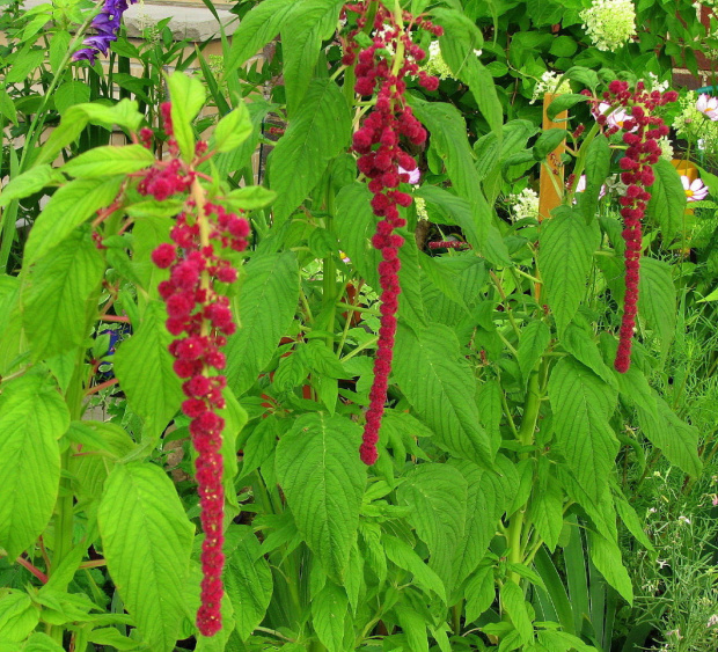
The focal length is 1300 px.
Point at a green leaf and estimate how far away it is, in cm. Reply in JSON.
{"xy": [462, 173], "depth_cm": 131.8}
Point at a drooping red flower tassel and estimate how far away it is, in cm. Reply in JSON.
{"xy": [199, 348], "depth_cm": 99.1}
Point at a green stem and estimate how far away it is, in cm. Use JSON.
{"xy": [525, 441], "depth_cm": 172.8}
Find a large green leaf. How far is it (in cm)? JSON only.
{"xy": [323, 485], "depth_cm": 134.4}
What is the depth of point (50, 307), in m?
1.077
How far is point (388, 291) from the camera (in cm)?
124.8
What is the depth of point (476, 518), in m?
1.605
